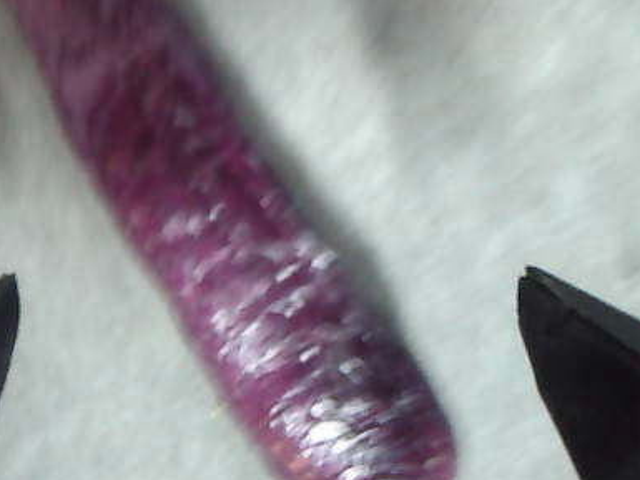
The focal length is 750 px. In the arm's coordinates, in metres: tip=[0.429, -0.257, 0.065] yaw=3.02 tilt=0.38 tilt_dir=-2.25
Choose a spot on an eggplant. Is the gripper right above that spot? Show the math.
Eggplant: pixel (223, 244)
Going straight down, the gripper lands at: (251, 274)
Gap right in the picture ≈ -0.005 m
Gap up in the picture ≈ 0.006 m
Picture right, in the arm's axes = (cos(yaw), sin(yaw)) = (cos(3.02), sin(3.02)) = (-0.993, 0.121)
Picture up, in the arm's axes = (-sin(yaw), cos(yaw)) = (-0.121, -0.993)
Move = gap right × picture right + gap up × picture up = -0.005 × (-0.993, 0.121) + 0.006 × (-0.121, -0.993) = (0.004, -0.007) m
New position = tip + move = (0.429, -0.257) + (0.004, -0.007) = (0.433, -0.264) m
Length of the move = √(0.004² + (-0.007)²) = 0.008 m
Lined up (within 0.02 m)? 0.008 < 0.02, so yes
